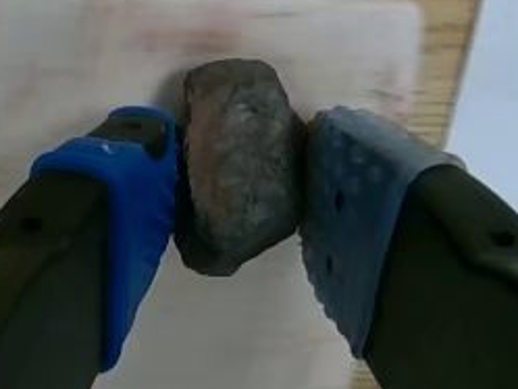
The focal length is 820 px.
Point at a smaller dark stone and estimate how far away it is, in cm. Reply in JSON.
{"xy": [240, 192], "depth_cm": 13.1}
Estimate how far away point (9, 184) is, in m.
0.12
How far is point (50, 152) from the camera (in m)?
0.12
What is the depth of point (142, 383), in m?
0.14
